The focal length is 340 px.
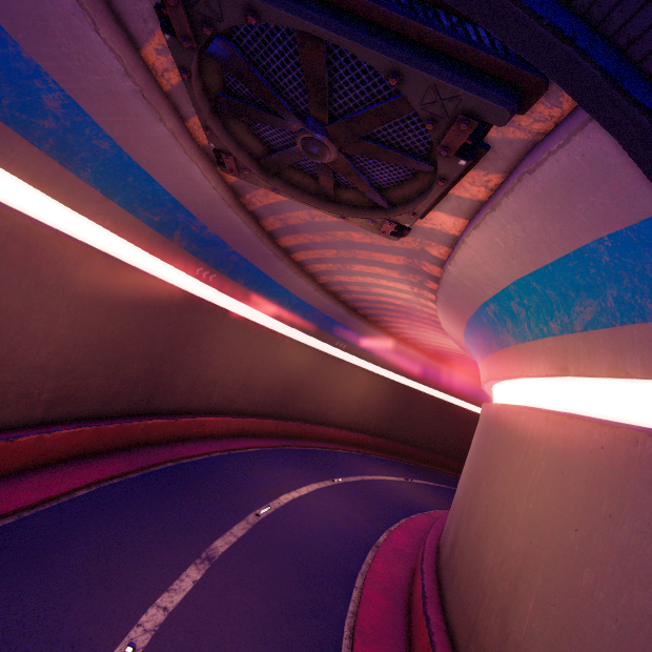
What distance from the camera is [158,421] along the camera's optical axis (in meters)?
16.5

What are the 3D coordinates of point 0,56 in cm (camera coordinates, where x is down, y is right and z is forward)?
(-507, -613, 634)

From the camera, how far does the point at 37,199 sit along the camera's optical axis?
30.9 feet

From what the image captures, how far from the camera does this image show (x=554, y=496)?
6775 millimetres

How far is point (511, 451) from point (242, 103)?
10.7 m

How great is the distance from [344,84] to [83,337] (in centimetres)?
1190

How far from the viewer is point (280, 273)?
19.1 m

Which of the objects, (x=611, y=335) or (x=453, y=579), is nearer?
(x=611, y=335)

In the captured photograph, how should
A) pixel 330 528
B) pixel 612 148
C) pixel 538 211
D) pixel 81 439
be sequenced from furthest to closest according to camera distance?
1. pixel 330 528
2. pixel 81 439
3. pixel 538 211
4. pixel 612 148

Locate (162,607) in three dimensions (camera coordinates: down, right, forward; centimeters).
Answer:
(684, -398, 809)

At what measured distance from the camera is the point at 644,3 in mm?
3170

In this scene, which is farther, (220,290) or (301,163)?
(220,290)

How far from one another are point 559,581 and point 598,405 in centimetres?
340

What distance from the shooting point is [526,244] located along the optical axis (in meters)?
6.95

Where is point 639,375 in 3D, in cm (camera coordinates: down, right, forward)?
(81, 509, 549)

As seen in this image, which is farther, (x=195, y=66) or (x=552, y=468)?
(x=552, y=468)

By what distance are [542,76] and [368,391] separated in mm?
32404

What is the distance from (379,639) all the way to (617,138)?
12536 millimetres

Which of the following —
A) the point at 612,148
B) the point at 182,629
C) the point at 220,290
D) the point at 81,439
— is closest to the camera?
the point at 612,148

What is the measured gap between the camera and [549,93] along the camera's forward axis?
491 cm

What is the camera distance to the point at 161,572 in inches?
359

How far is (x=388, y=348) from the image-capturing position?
3327cm

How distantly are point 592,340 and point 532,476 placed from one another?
3.40 metres
